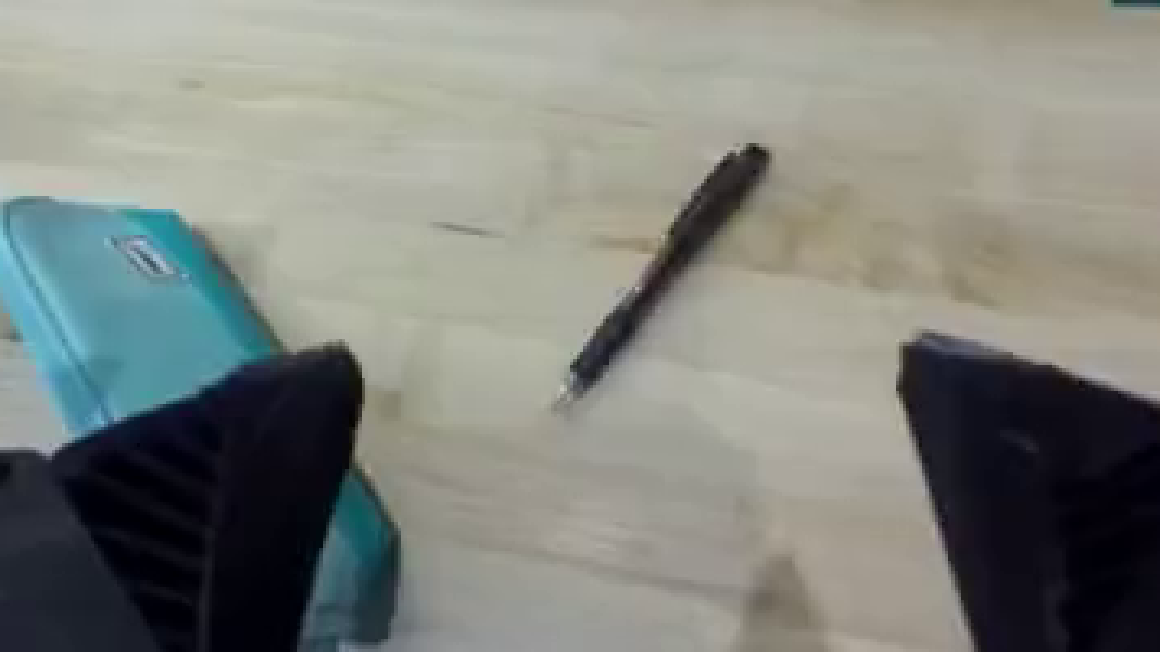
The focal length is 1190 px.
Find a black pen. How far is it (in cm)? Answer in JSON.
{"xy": [734, 174], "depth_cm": 51.3}
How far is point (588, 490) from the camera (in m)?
0.49
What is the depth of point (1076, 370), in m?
0.46
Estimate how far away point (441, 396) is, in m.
0.52
